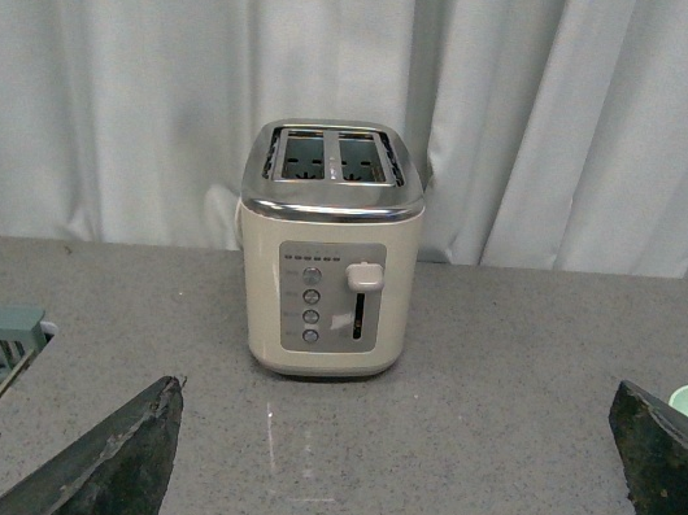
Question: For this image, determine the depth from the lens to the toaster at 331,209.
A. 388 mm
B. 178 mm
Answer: A

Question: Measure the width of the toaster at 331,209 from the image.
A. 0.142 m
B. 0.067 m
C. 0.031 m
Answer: A

